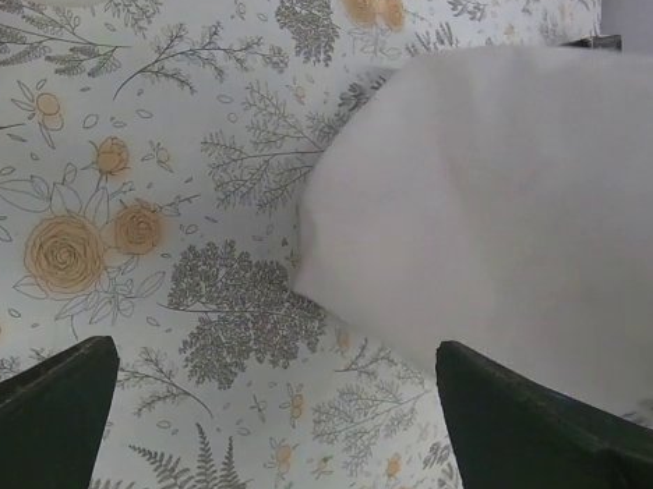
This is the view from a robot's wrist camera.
Depth estimate for pixel 242,95, please. Measure in centimeters. Leave out the unit.
33.8
how far away is pixel 512,442 from the camera in this shot
Measure in centimeters. Leave out the unit.
10.2
From the camera, how far is pixel 409,408 in centimeters? Leave out the unit.
46.8
How far is pixel 219,163 from where the picture was taken in centimeters? Leave out the unit.
32.5
Measure how much further back pixel 283,322 is relative to pixel 191,36. Measure in centimeters. Leave out the unit.
5.0
Depth reading at pixel 173,52 in centimeters? Leave out the unit.
30.3
